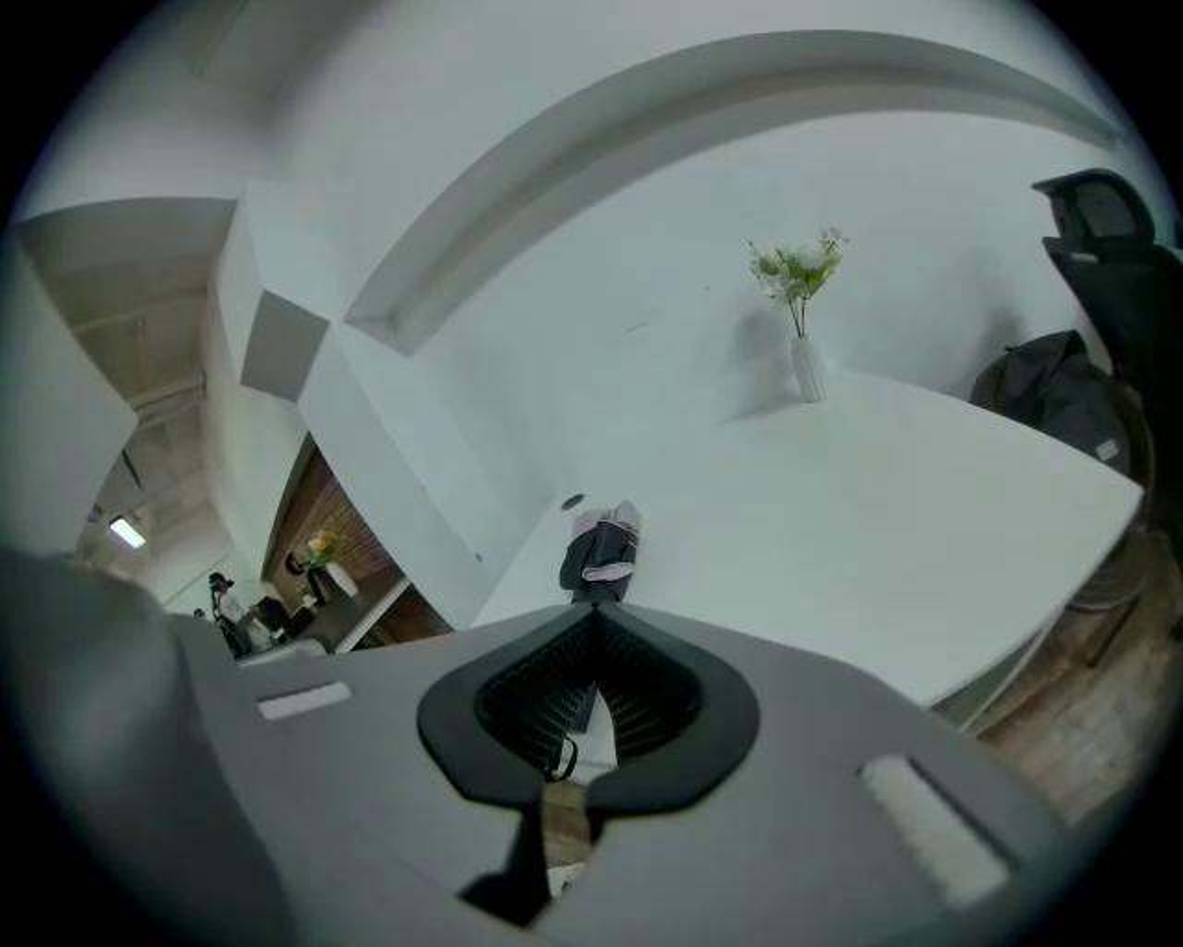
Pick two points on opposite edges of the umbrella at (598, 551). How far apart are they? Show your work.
True size ≈ 8.3 cm
Edge pixels: (567, 546), (636, 558)
Apparent size = √((636 − 567)² + (558 − 546)²) = 70 px
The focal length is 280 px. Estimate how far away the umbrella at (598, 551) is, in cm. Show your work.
Depth = focal length × true size / apparent size = 280 × 8.3 / 70 = 33.2 cm
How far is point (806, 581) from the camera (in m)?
0.201
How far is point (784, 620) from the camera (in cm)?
18.5
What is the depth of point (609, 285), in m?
0.537
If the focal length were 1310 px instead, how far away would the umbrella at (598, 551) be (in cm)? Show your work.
Depth = focal length × true size / apparent size = 1310 × 8.3 / 70 = 155.3 cm
